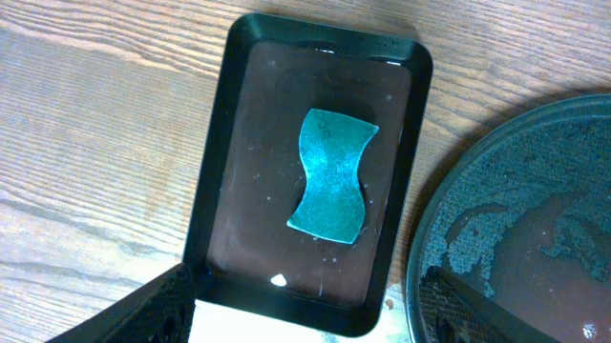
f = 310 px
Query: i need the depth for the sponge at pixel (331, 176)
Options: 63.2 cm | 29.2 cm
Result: 29.2 cm
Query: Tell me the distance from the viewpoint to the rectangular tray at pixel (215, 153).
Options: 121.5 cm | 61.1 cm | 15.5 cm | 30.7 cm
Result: 30.7 cm
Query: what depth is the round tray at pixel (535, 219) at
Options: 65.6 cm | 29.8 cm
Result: 29.8 cm
